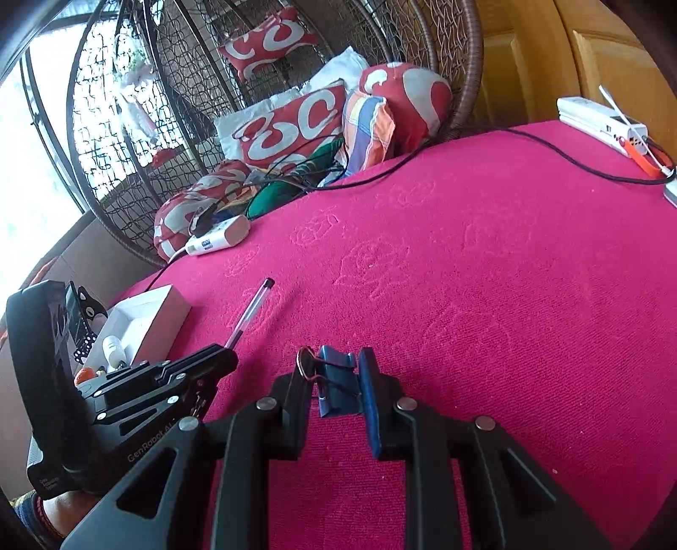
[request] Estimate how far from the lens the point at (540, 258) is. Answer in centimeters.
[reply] Roughly 12.9 cm from the viewpoint.
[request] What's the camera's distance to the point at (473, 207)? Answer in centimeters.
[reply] Close to 19.0 cm.
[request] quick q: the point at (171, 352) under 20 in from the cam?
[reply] yes
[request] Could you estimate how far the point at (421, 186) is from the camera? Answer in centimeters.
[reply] It's 24.7 cm away.
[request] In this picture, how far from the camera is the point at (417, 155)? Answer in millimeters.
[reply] About 301 mm from the camera.
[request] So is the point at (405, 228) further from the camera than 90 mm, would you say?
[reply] yes
